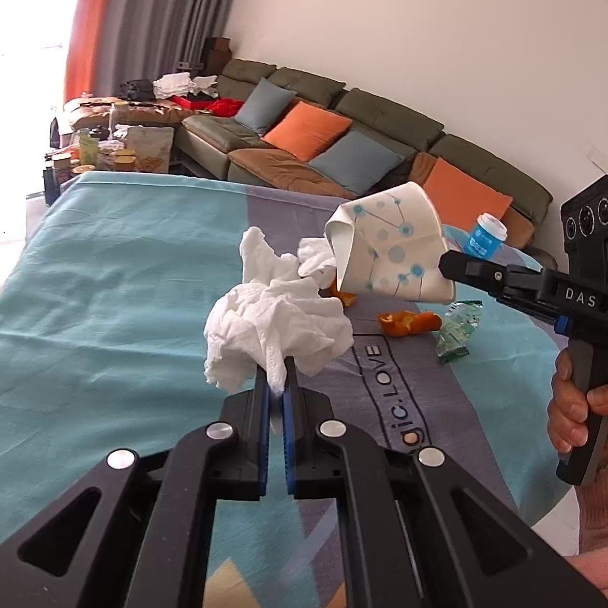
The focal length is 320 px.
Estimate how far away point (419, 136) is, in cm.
144.5
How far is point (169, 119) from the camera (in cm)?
194.7
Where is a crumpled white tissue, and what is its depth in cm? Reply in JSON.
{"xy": [275, 315], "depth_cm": 12.3}
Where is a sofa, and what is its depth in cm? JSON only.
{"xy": [388, 116], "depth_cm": 155.5}
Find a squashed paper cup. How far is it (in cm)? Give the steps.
Location: (388, 242)
Edges: (376, 193), (399, 299)
Apparent size = sqrt((399 - 376)^2 + (299 - 193)^2) = 108 px
True size: about 7.8 cm
Distance from the camera = focal length * true size / apparent size = 320 * 7.8 / 108 = 23.1 cm
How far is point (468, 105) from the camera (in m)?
1.294
